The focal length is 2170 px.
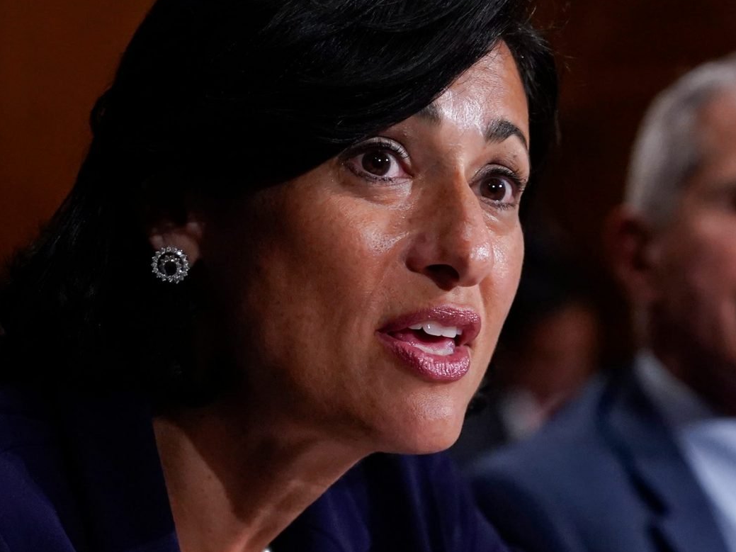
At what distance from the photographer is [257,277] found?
4.47 feet

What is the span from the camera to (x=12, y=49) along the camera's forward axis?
23.8 feet

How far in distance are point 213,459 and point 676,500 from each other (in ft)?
2.58

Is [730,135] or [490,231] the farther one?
[730,135]

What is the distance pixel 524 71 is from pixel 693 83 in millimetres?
867

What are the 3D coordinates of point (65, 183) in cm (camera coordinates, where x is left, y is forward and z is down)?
(100, 721, -30)

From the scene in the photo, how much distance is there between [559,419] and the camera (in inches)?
88.5

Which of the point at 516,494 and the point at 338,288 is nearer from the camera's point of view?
the point at 338,288

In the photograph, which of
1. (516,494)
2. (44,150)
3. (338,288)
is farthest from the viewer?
(44,150)

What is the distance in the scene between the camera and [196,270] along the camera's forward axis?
1403mm

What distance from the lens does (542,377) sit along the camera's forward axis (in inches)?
208

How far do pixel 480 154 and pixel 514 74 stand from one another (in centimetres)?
8

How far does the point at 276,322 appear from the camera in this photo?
1.36 metres

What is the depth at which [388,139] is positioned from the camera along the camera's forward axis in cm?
135

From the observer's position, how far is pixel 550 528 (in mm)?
2024

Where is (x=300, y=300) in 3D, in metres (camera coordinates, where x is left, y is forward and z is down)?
(0.04, 1.35, 0.02)

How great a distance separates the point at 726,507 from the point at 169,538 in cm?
97

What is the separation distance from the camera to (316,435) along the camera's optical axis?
4.54 ft

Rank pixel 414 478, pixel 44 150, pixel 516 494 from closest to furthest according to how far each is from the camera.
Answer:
1. pixel 414 478
2. pixel 516 494
3. pixel 44 150

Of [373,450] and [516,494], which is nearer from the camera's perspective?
[373,450]

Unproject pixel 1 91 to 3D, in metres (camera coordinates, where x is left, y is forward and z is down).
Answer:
(1.22, 7.27, -0.61)

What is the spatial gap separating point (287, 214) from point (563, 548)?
767 mm

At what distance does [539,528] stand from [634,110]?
4.90m
